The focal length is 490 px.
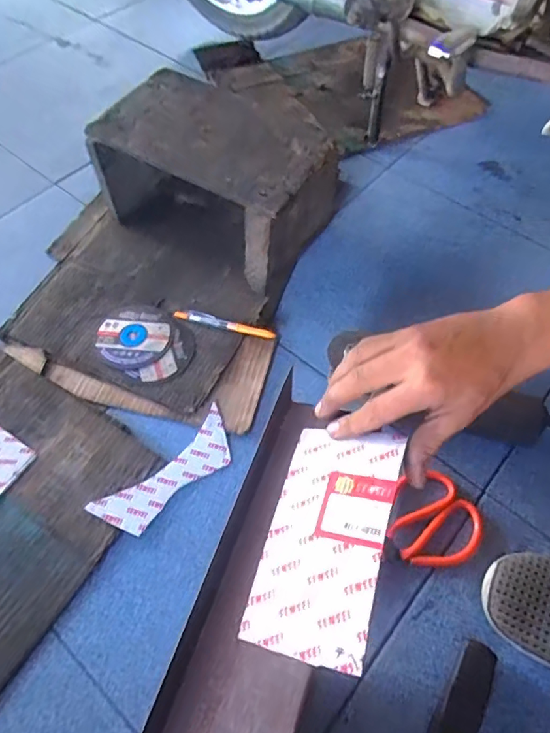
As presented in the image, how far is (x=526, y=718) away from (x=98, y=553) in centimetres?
43.3

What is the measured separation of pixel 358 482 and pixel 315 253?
18.22 inches

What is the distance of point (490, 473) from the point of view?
1.839 ft

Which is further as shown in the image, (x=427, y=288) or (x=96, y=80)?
(x=96, y=80)

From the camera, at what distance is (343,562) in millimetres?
321

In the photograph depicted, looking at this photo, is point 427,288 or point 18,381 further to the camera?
point 427,288

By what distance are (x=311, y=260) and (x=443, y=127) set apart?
0.433 metres

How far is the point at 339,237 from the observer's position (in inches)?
29.88

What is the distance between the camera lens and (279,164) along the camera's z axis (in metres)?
0.602

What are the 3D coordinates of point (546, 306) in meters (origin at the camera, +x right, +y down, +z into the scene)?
(0.193, -0.043, 0.348)

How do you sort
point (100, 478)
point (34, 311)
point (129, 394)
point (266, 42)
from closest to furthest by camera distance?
point (100, 478) → point (129, 394) → point (34, 311) → point (266, 42)

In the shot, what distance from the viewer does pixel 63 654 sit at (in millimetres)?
468

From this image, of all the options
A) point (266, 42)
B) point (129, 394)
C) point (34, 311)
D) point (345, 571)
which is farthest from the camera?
point (266, 42)

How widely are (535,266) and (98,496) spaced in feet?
2.212

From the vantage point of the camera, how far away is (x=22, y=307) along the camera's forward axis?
684 millimetres

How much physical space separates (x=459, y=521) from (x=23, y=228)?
74.9 cm

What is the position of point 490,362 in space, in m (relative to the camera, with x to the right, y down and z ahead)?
(0.151, -0.003, 0.342)

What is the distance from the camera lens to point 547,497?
0.549m

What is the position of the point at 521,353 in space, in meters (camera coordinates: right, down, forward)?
(0.171, -0.009, 0.339)

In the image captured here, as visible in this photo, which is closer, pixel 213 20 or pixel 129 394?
pixel 129 394

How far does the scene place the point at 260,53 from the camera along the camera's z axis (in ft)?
3.459

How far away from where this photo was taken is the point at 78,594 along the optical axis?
49.3 cm

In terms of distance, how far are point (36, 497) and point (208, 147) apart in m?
0.466
